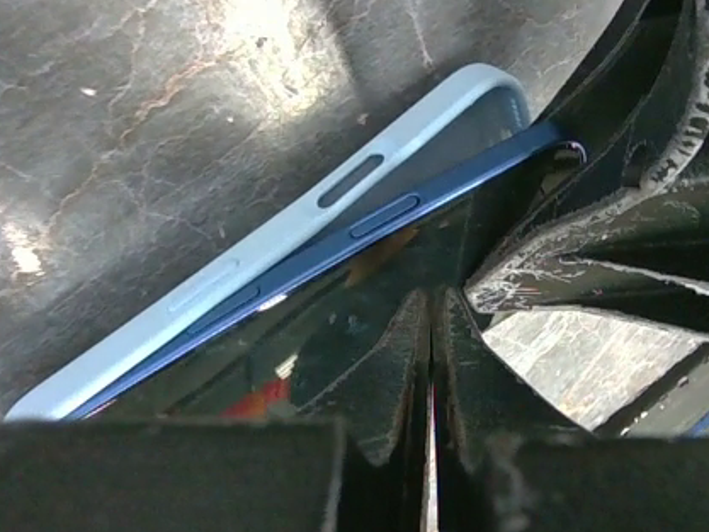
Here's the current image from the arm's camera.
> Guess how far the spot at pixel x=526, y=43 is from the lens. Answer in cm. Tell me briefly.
The spot at pixel x=526, y=43 lies at roughly 18.0 cm from the camera.
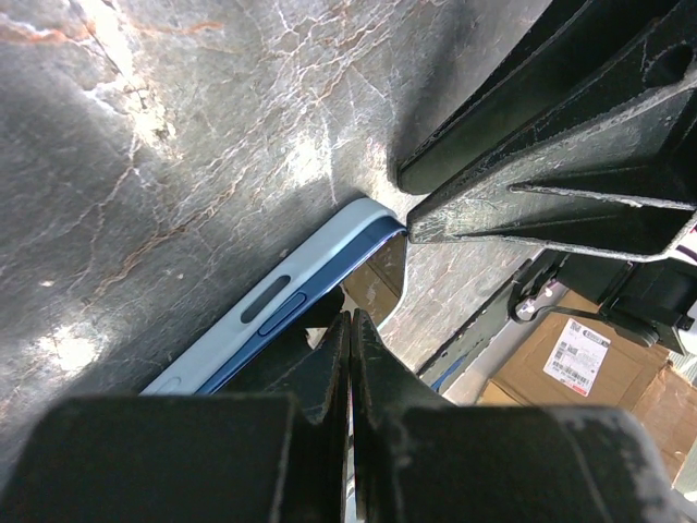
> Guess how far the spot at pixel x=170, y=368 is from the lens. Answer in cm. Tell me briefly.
The spot at pixel x=170, y=368 lies at roughly 12.1 cm from the camera.
